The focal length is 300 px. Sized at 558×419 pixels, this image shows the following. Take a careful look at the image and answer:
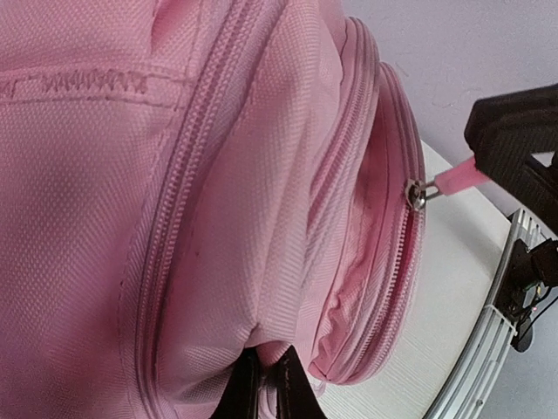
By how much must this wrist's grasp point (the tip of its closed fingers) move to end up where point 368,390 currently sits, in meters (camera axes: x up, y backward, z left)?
(-0.222, -0.269, -0.142)

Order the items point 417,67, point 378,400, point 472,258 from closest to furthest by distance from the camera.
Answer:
1. point 378,400
2. point 472,258
3. point 417,67

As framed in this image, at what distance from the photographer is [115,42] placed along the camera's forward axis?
0.05 m

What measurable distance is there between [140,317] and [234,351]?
0.097 feet

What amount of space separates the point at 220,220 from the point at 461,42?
65.4cm

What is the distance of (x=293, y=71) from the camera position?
7.2 centimetres

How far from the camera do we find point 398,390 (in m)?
0.36

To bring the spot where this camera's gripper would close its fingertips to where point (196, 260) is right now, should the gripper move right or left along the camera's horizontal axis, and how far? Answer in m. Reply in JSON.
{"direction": "left", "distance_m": 0.020}

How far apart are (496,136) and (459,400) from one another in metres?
0.51

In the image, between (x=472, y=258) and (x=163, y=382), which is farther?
(x=472, y=258)

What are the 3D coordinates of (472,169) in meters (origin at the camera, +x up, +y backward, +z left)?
(0.011, -0.077, -0.061)

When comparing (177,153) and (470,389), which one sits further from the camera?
(470,389)

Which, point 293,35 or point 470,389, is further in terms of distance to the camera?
point 470,389

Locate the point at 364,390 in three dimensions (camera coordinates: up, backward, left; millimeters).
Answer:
(-272, -362, -136)

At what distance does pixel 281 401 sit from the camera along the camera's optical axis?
0.06m

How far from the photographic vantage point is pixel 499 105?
6.5 centimetres

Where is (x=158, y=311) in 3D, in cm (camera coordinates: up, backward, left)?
(-3.0, -7.7, 3.2)

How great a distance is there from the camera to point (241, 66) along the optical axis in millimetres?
69

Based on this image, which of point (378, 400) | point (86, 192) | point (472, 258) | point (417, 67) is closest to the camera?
point (86, 192)

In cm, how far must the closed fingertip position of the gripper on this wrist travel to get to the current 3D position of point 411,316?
42.6

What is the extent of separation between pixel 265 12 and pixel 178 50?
26 mm

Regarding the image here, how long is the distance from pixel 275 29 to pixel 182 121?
35mm

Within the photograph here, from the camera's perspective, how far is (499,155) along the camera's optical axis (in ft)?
0.21

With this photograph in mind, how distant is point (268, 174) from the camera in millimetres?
70

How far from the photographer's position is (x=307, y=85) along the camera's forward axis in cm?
7.3

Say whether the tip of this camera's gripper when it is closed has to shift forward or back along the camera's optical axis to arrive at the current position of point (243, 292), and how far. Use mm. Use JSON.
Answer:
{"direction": "back", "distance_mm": 26}

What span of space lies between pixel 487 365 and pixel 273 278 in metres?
0.56
